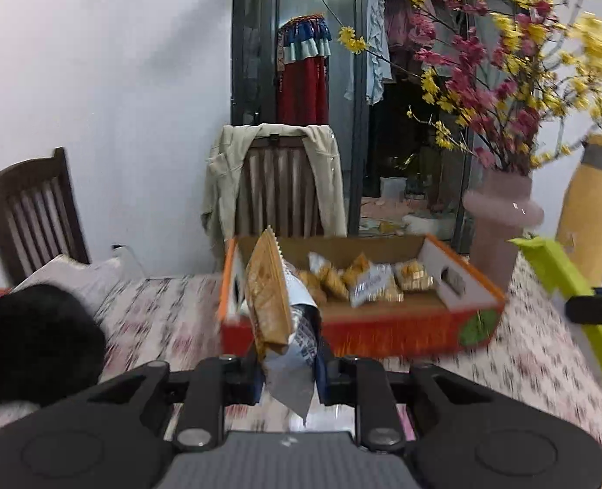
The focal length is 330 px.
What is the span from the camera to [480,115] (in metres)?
0.371

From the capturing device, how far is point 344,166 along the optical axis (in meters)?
1.982

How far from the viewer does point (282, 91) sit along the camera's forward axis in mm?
1222

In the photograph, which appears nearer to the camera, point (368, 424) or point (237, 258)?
point (368, 424)

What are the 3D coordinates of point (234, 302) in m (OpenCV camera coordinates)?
(-0.073, 0.064, 0.351)

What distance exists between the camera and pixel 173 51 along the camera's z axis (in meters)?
1.347

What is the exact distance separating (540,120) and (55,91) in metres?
1.228

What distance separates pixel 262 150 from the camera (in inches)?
46.43

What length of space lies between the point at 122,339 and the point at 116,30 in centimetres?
149.1

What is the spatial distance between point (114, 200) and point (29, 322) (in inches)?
47.69

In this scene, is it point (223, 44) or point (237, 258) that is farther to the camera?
point (223, 44)

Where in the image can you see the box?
[357,322]

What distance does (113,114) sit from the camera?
121.4cm

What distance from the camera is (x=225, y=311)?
294 mm

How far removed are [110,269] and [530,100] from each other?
2.419 ft

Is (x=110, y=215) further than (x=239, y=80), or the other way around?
(x=239, y=80)

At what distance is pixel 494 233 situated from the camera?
0.448 meters

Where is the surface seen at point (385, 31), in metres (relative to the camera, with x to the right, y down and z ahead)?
(0.726, -1.829, 2.278)
